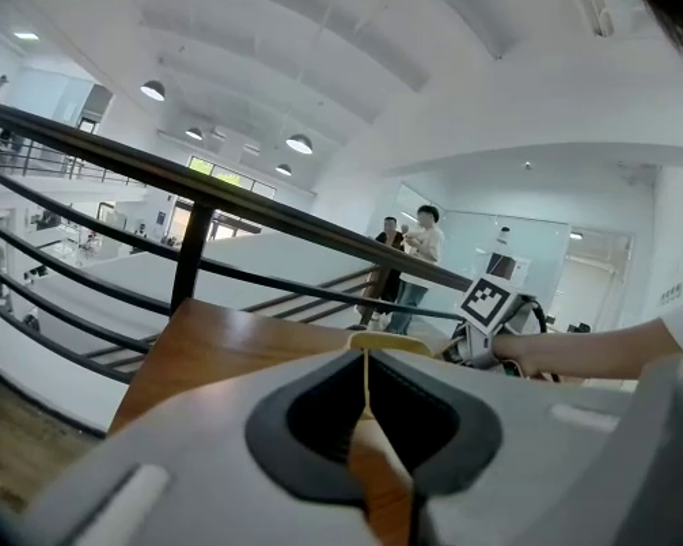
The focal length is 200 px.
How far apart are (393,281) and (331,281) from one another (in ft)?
2.673

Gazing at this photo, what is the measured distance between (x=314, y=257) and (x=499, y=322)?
2.106 meters

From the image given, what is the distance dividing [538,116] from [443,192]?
2.964 meters

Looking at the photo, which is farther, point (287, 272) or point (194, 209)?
point (287, 272)

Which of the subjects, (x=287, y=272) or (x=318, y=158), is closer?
(x=287, y=272)

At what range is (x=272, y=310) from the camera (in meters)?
2.224

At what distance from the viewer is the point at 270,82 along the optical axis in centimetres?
320.6

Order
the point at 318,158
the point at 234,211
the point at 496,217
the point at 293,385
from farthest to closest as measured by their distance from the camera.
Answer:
the point at 318,158, the point at 496,217, the point at 234,211, the point at 293,385

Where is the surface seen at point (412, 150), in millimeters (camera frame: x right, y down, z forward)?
(908, -1615, 2300)

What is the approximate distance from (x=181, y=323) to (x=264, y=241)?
5.758 feet

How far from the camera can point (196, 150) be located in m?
4.771

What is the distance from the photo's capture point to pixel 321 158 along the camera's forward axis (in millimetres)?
5401

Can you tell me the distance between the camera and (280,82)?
10.366 feet

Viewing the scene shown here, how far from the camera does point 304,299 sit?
2346 millimetres

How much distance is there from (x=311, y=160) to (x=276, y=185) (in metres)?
1.312

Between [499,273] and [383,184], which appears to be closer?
[499,273]

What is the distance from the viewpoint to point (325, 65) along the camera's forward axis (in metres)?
2.571

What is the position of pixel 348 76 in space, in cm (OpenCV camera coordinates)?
(2.4, -344.2, 268.5)

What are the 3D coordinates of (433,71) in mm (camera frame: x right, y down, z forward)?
(1330, -3044, 2042)

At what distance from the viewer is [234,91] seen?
3629 mm

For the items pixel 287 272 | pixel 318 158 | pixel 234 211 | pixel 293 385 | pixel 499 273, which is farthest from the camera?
pixel 318 158

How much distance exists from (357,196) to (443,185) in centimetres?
186.0

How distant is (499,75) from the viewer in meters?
1.195
